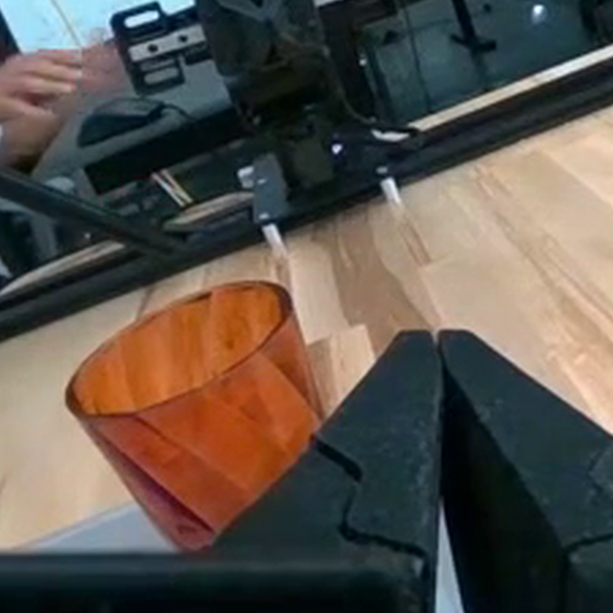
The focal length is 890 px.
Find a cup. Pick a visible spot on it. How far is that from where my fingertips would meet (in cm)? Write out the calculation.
Where the fingertips would meet: at (447, 369), depth ~ 10.9 cm
Cup: at (164, 418), depth ~ 28.9 cm
Forward = object depth - fingertip depth = 28.9 - 10.9 = 18.0 cm
Right of the fingertips ~ -7.4 cm
Down from the fingertips ~ 4.7 cm
Straight-line distance = sqrt(forward**2 + right**2 + down**2) = sqrt(18.0**2 + (-7.4)**2 + 4.7**2) = 20.0 cm
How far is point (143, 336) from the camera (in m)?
0.353
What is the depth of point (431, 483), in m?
0.069
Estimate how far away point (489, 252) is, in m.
0.580
